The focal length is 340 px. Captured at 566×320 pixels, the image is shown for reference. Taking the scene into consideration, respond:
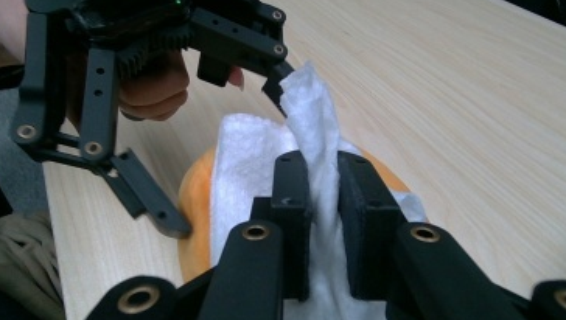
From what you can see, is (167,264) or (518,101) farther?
(518,101)

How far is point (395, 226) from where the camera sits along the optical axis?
73 mm

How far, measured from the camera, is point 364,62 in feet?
1.210

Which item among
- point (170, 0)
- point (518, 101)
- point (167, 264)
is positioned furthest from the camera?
point (518, 101)

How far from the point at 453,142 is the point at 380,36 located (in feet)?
0.592

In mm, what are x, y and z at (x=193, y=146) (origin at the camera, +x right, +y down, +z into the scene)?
(-76, -11, 289)

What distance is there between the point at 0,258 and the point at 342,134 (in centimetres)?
32.0

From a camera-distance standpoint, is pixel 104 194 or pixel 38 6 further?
pixel 104 194

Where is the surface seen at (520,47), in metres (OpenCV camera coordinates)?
(0.281, -0.134, 0.392)

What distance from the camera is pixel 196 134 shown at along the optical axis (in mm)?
299

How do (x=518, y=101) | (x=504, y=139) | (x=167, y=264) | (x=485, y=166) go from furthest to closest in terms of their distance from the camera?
1. (x=518, y=101)
2. (x=504, y=139)
3. (x=485, y=166)
4. (x=167, y=264)

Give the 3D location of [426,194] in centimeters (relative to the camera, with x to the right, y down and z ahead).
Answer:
(10.9, 2.6, 25.5)

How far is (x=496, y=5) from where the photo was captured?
464mm

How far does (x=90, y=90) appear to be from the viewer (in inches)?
5.38

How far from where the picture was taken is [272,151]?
116 millimetres

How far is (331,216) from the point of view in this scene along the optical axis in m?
0.089

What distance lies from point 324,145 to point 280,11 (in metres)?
0.113

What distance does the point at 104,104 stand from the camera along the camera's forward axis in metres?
0.136

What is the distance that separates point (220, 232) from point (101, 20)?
4.32 inches

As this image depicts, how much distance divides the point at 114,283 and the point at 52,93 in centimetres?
12.8

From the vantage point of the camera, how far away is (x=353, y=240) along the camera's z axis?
3.06 inches

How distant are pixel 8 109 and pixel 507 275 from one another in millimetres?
1593

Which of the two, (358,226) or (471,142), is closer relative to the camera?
(358,226)
